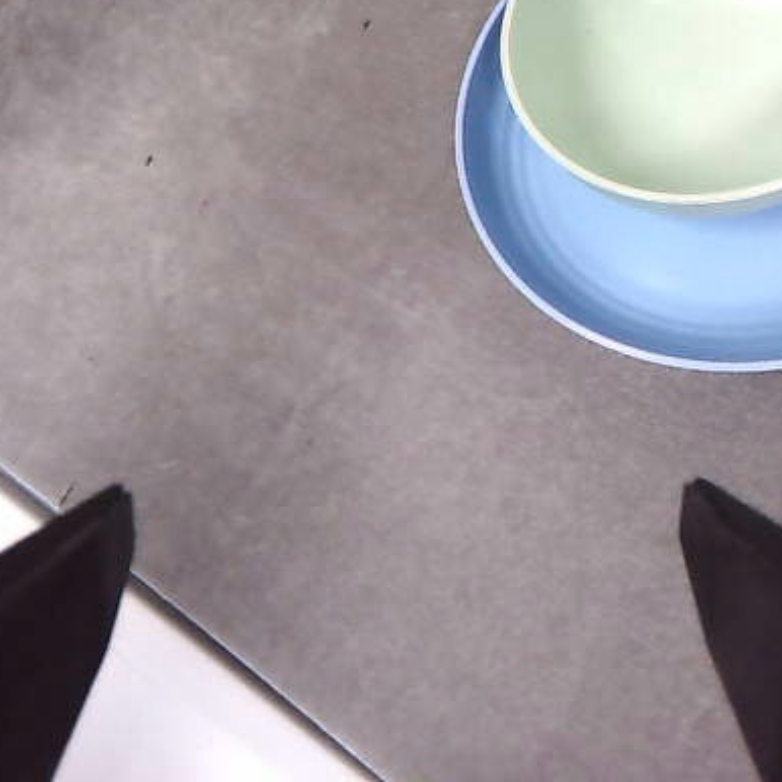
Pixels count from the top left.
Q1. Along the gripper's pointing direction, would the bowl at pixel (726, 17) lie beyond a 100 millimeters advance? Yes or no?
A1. Yes.

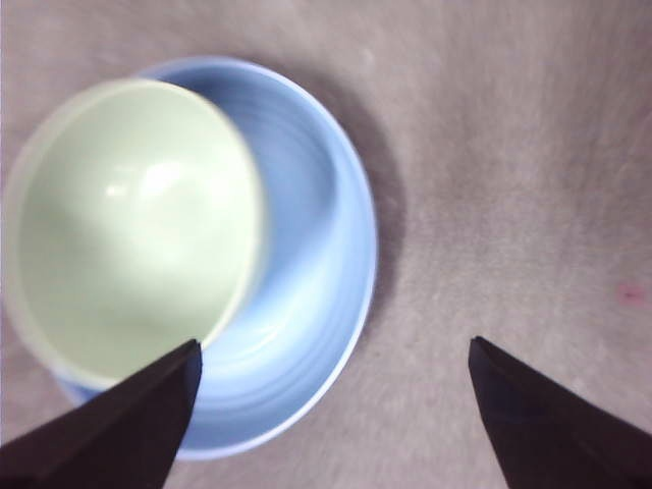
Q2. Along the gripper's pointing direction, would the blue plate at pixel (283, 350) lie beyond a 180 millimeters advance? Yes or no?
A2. No.

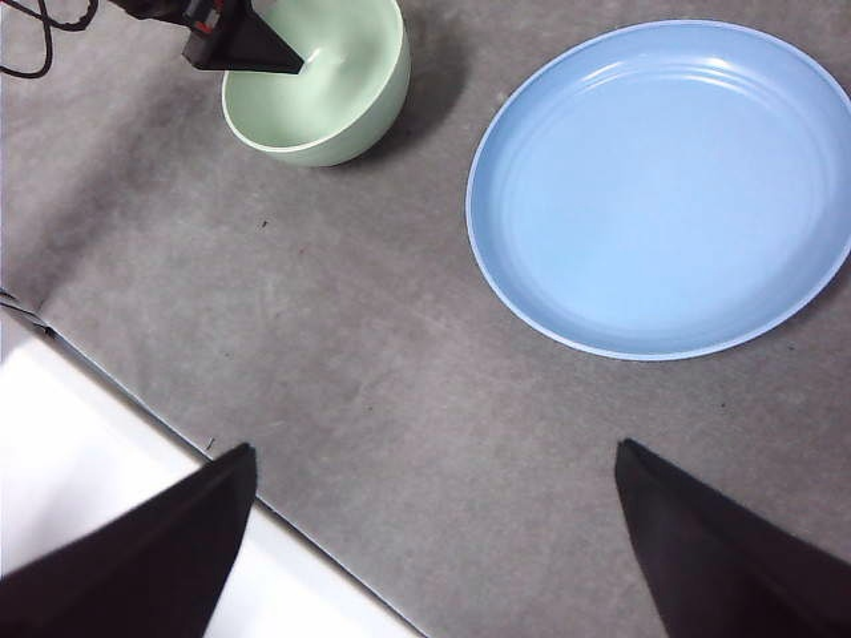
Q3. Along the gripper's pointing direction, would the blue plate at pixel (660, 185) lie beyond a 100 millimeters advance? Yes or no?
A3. Yes.

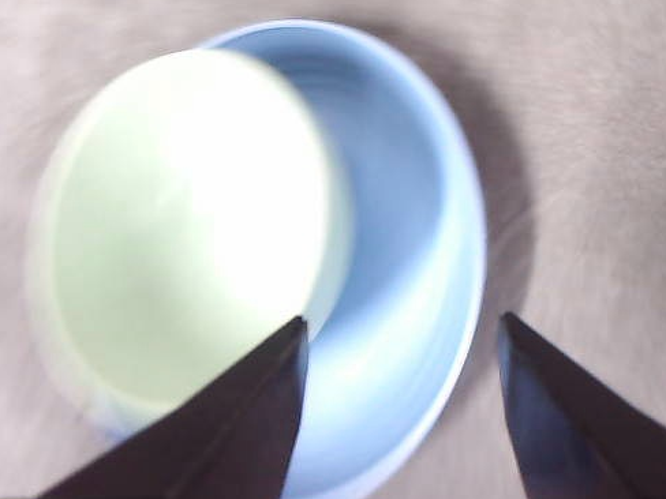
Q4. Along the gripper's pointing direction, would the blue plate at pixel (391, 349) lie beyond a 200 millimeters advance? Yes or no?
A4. No.

